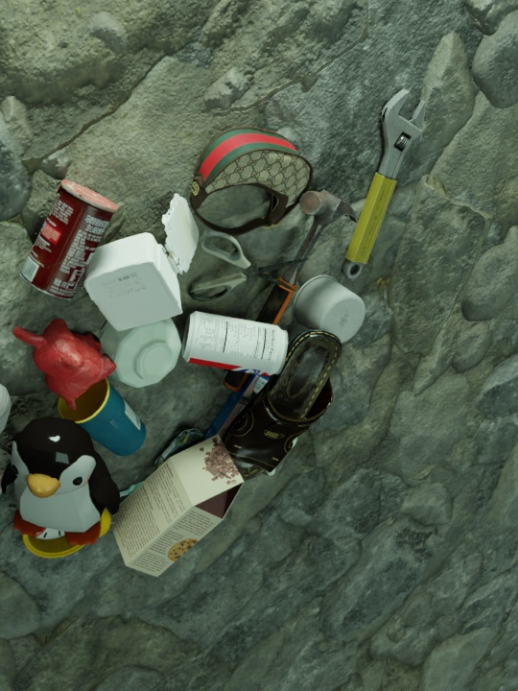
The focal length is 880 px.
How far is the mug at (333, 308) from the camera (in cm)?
128.3
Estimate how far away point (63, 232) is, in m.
0.984
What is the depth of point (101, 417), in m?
1.138
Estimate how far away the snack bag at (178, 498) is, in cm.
127.3
